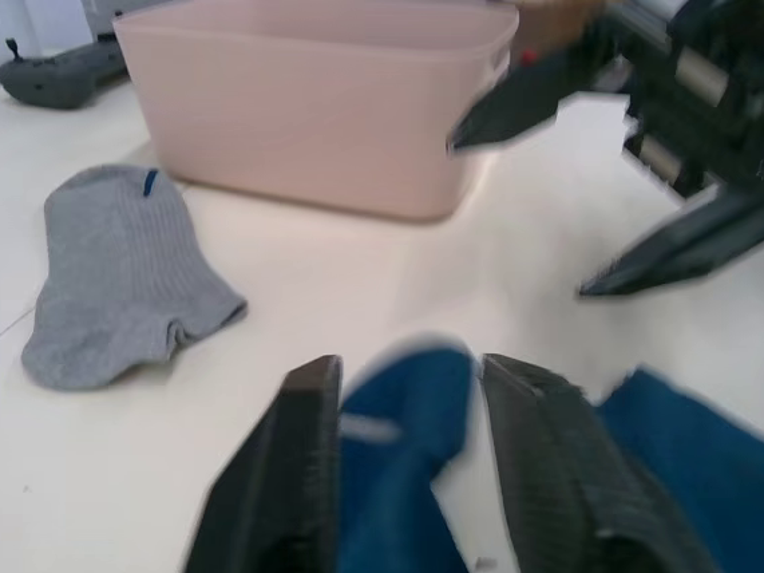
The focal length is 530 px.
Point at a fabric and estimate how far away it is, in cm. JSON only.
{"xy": [131, 293], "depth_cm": 25.0}
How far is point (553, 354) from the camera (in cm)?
22.5
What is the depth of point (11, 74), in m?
0.483
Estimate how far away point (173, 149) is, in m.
0.338
